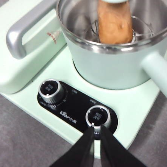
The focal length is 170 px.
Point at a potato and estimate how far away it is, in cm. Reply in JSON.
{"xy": [114, 24], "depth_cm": 22.7}
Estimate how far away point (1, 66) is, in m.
0.27
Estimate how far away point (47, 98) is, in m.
0.25
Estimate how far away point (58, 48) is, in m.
0.31
